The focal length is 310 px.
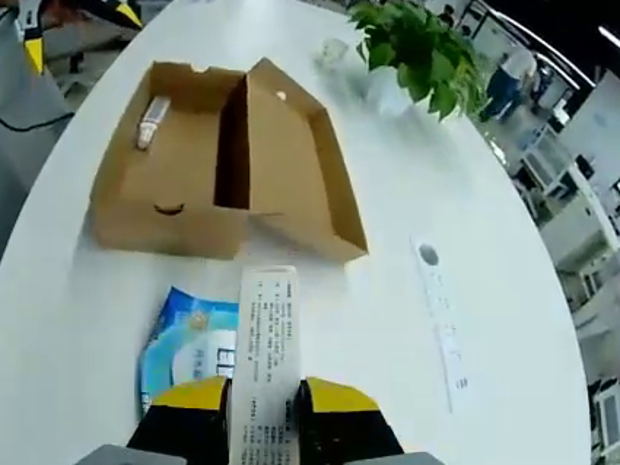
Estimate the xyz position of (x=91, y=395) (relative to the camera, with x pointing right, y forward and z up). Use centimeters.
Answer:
(-19.5, 20.1, -15.3)

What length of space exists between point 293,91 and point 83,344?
1.567 feet

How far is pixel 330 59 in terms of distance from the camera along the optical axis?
767 mm

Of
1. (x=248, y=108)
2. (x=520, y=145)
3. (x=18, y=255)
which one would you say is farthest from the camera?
(x=520, y=145)

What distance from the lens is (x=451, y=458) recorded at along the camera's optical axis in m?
0.30

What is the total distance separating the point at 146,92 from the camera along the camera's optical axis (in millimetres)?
379

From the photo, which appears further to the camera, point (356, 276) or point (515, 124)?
point (515, 124)

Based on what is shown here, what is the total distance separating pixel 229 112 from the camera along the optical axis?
0.47 meters

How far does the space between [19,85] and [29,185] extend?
150 mm

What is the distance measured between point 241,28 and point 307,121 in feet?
1.83

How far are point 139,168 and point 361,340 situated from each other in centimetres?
36.0

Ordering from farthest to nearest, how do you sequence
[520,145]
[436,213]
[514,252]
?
[520,145], [514,252], [436,213]

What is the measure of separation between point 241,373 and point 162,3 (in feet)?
9.05

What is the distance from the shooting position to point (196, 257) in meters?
0.33

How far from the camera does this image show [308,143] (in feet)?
1.58

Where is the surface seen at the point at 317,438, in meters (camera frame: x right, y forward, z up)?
(0.004, 0.070, -0.055)

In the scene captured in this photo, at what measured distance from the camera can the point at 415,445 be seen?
0.969ft

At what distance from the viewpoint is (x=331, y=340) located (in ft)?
1.10

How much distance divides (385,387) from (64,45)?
1899 mm

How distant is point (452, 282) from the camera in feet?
1.57

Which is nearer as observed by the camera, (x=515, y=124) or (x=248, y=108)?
(x=248, y=108)

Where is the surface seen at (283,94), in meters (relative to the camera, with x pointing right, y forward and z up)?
(-0.039, 0.486, 0.235)

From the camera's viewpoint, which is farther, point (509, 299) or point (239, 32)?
point (239, 32)
